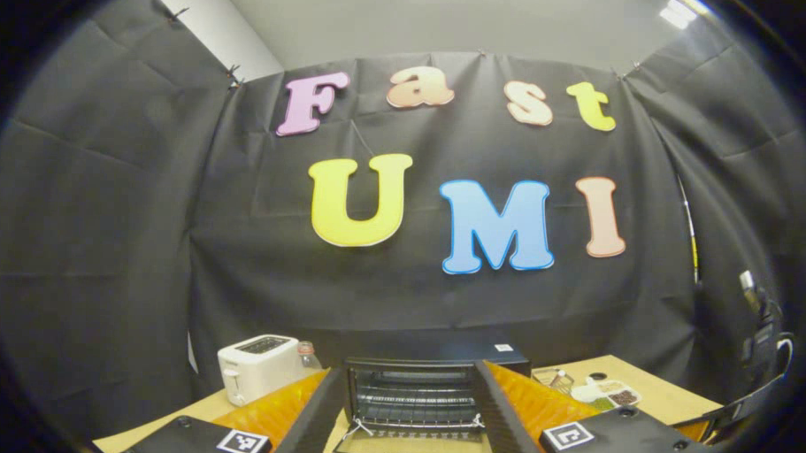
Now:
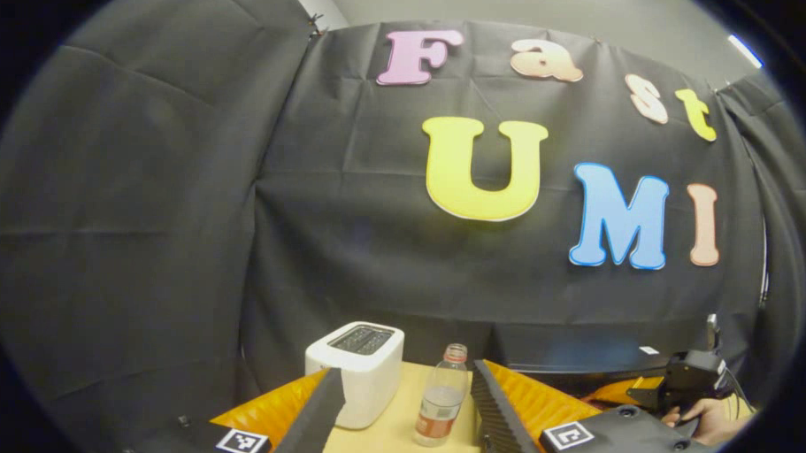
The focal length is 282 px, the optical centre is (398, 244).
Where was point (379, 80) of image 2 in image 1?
[279, 131]
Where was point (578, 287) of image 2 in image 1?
[459, 294]
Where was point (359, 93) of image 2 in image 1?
[263, 145]
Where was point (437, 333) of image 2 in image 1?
[336, 342]
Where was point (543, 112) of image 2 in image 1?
[413, 140]
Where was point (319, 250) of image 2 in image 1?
[240, 282]
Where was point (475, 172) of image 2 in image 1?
[350, 207]
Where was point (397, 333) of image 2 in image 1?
[292, 340]
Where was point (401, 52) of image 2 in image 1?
[296, 102]
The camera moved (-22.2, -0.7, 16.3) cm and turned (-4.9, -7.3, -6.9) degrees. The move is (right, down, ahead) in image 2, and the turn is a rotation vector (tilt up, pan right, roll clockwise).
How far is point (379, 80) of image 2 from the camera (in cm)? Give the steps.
Match in image 1: (279, 131)
Lens distortion: too large to triangulate
Estimated depth ≈ 82.2 cm
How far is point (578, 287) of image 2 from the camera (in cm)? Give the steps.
Match in image 1: (459, 294)
Lens distortion: too large to triangulate
Estimated depth ≈ 63.3 cm
